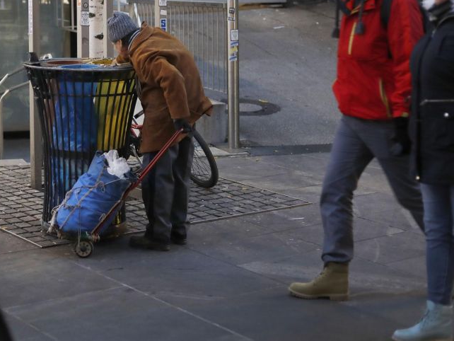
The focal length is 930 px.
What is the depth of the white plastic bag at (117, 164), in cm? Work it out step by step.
Edges: (116, 150), (116, 176)
Real size: about 17.2 cm
Size in pixels = 176 - 150 = 26 px
Depth = focal length * real size / size in pixels = 930 * 17.2 / 26 = 615.2 cm
